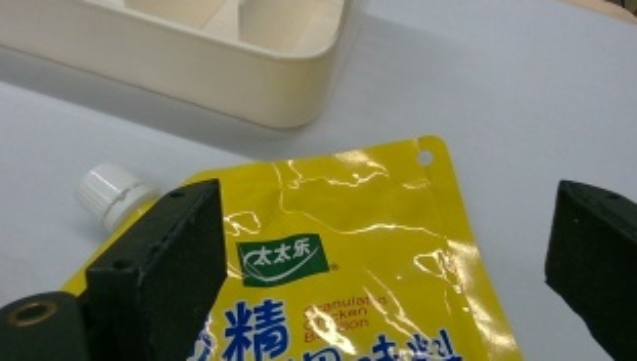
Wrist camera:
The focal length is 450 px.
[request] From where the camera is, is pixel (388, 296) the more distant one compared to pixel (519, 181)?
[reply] no
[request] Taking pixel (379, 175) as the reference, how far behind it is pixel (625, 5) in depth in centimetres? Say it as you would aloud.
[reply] one hundred one centimetres
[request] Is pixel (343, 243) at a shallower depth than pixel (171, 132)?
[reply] yes
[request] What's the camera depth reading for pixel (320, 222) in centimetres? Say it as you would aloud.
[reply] eighteen centimetres
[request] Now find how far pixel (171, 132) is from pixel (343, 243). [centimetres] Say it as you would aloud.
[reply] nine centimetres
